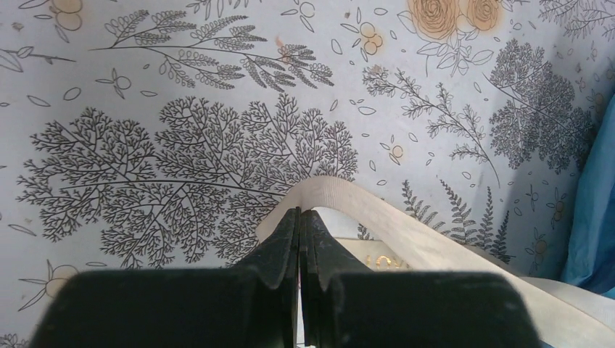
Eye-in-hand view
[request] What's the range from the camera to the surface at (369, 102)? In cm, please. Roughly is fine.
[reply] 18
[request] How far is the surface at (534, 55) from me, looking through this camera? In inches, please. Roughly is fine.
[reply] 9
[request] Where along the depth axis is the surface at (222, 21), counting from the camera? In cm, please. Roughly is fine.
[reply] 15
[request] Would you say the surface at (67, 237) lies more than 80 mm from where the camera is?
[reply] Yes
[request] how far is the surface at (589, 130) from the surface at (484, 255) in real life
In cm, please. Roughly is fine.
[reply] 14
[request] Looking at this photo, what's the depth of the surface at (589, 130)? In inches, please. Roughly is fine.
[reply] 10
